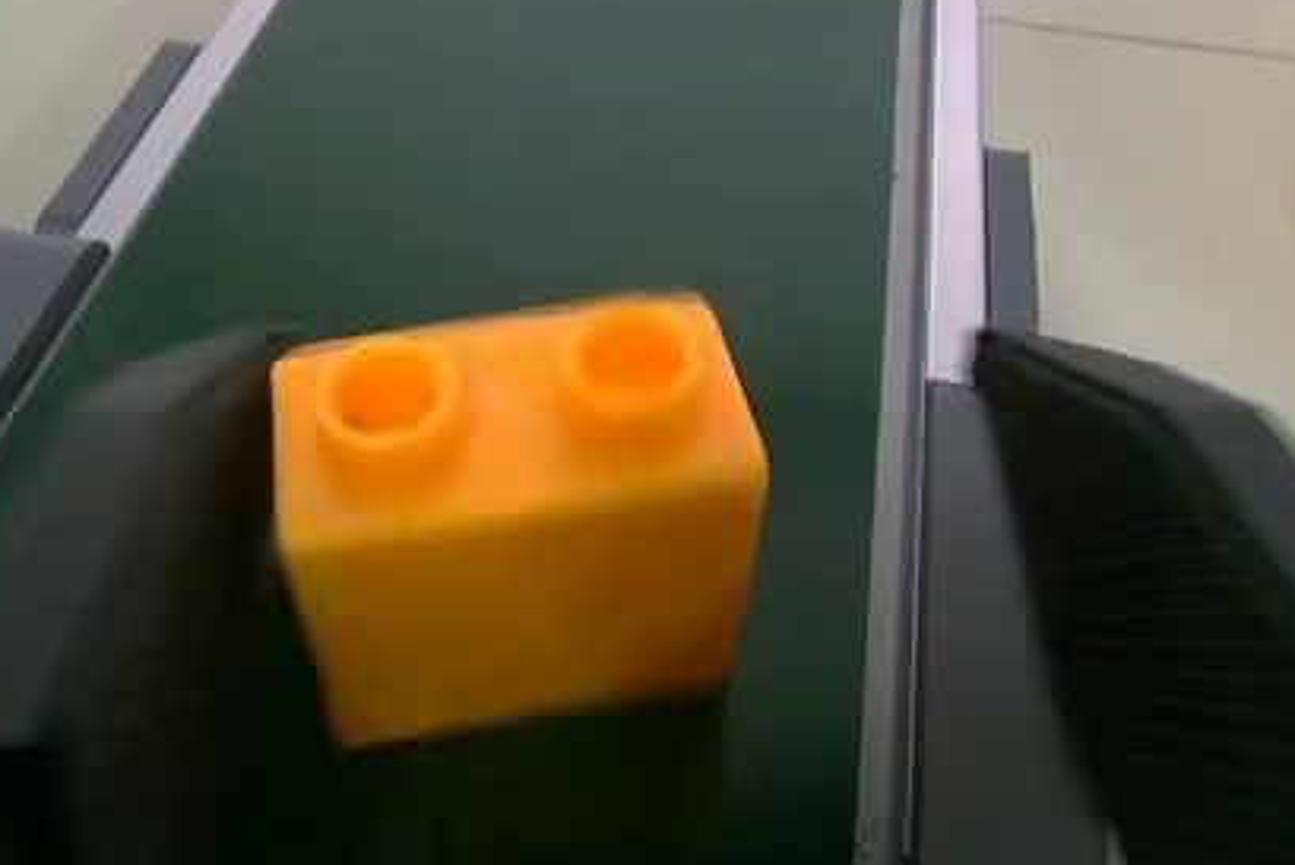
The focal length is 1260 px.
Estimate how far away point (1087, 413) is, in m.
0.087
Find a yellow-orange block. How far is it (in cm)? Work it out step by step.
Location: (514, 521)
Edges: (281, 556), (768, 475)
Span in pixels = √((768 - 281)² + (556 - 475)²) = 494 px
Actual span ≈ 3.3 cm
Depth = focal length × actual span / span in pixels = 1260 × 3.3 / 494 = 8.4 cm
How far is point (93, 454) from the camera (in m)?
0.083
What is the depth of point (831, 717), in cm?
9.5
